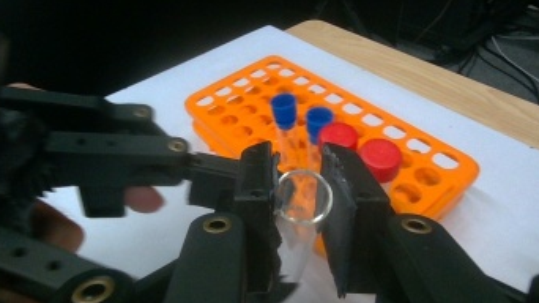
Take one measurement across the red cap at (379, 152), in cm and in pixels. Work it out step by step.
Real size ≈ 2.0 cm
Endpoints: (370, 140), (394, 174)
Apparent size = √((394 − 370)² + (174 − 140)²) = 42 px
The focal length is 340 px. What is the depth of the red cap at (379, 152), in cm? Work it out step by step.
Depth = focal length × real size / apparent size = 340 × 2.0 / 42 = 16.2 cm
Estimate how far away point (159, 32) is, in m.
1.03
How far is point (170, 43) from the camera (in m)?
1.08
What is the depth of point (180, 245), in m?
0.28
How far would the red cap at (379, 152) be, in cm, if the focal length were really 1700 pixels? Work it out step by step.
Depth = focal length × real size / apparent size = 1700 × 2.0 / 42 = 81.0 cm
